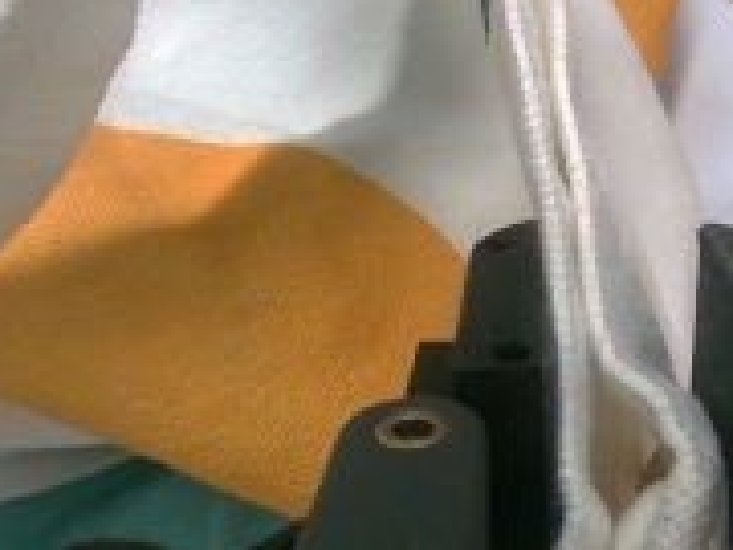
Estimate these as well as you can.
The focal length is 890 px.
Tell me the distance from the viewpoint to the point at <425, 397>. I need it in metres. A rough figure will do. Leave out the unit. 0.08
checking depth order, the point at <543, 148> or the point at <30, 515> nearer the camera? point at <543, 148>
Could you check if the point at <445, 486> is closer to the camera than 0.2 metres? yes
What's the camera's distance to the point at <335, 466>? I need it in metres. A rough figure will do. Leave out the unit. 0.07
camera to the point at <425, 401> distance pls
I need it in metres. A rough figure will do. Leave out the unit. 0.08
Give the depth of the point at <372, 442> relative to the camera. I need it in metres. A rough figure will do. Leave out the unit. 0.08
